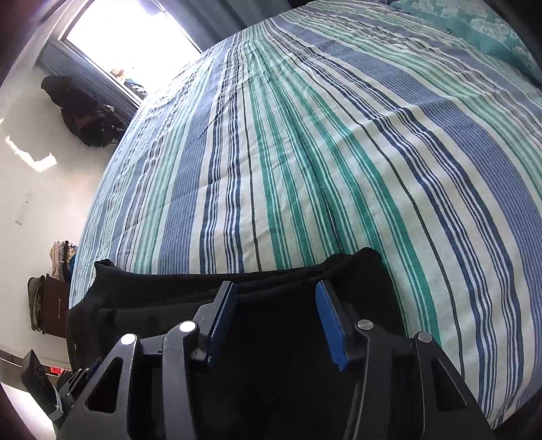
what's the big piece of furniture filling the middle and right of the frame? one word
bed
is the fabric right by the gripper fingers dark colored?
yes, it's black
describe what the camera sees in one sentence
A black gripper is over a dark piece of clothing or fabric lying on a bed with a blue, green and white striped cover.
Now find how far the striped bedspread at (305, 152) is from the point at (152, 288). I need it in cm.
~19.4 cm
How do pixel (270, 300) and the point at (152, 288) compare, which is closer to the camera?
Pixel (270, 300)
